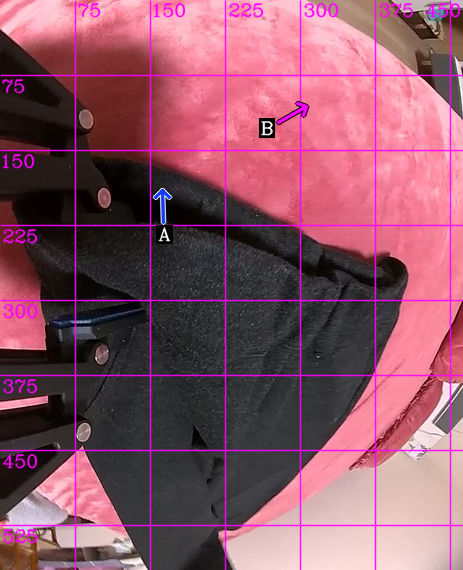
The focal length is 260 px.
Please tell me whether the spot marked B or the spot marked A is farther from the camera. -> the spot marked B
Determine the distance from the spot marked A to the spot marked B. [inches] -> roughly 4.4 inches
